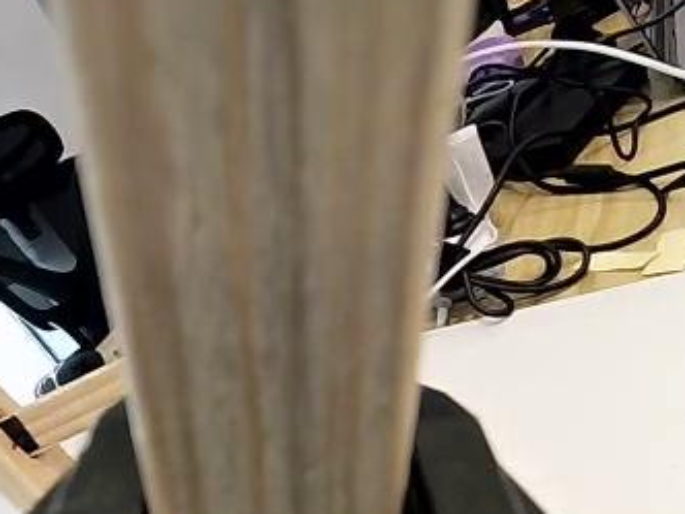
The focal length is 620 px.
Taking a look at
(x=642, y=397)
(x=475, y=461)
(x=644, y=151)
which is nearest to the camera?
(x=475, y=461)

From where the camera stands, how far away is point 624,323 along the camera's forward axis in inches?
14.29

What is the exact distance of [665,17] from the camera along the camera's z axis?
74.0cm

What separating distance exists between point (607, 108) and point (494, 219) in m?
0.15

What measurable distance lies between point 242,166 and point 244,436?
25 mm

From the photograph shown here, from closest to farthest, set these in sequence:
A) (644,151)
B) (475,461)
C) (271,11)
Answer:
(271,11), (475,461), (644,151)

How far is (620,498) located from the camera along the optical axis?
10.55 inches

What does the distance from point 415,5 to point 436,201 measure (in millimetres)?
15

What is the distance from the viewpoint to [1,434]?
0.938 ft

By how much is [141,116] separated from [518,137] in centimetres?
61.1

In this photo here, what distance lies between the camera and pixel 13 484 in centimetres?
28.2

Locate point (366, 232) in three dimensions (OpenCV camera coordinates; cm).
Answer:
(0.2, -0.2, 5.2)

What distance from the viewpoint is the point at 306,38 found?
0.153 ft

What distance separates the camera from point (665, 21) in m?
0.73

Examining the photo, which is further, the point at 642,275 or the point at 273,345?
the point at 642,275

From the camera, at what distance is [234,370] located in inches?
2.13

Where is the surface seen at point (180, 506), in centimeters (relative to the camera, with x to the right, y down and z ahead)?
(-1.6, 2.4, 5.7)

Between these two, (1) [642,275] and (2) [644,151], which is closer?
(1) [642,275]

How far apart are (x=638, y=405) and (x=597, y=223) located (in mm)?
206

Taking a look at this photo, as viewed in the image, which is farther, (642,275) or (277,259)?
(642,275)

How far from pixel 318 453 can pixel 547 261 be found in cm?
40.8

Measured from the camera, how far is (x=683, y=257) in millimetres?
403

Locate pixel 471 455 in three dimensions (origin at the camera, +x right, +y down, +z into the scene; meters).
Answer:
(0.014, 0.022, 0.069)
